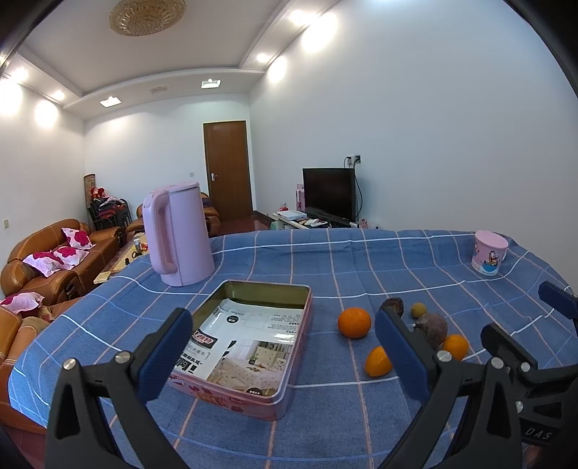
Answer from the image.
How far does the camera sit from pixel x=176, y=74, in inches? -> 93.8
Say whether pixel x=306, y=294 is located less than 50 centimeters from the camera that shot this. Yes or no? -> Yes
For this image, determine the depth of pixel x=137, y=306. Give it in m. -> 0.356
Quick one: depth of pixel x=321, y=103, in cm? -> 189.8
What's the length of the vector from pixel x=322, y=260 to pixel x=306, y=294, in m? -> 0.175
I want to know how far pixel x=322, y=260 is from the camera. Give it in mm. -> 495
